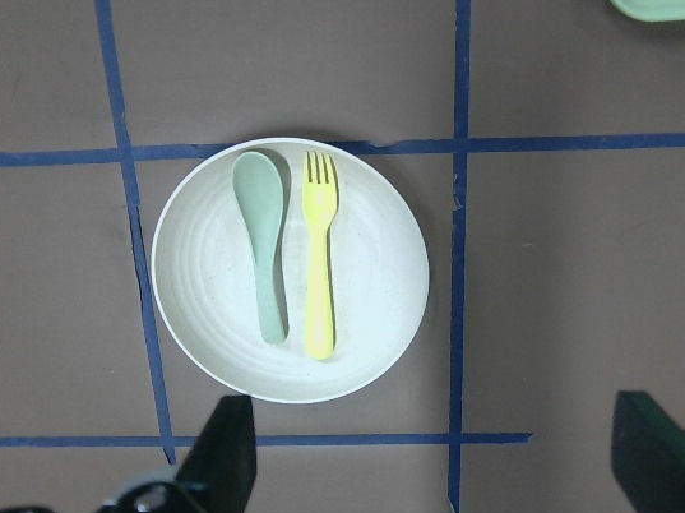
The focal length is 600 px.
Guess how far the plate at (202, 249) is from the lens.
44 cm

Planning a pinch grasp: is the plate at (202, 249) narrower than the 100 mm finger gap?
No

